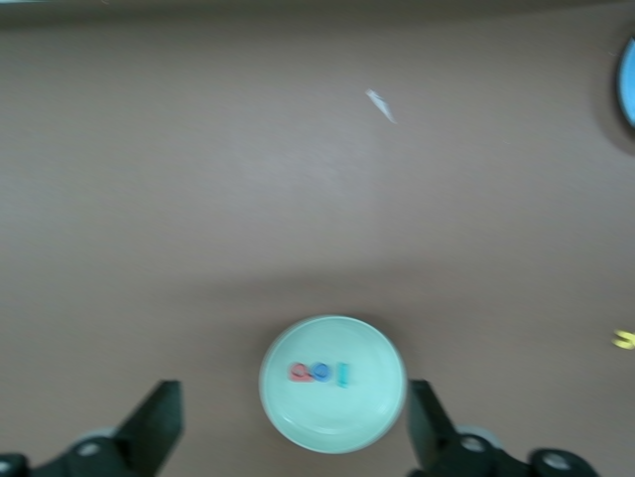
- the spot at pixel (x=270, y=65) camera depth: 517 mm
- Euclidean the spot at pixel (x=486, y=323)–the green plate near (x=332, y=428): 268 mm
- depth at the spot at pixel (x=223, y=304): 543 mm
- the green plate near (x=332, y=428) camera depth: 552 mm
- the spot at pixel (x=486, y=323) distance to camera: 552 mm
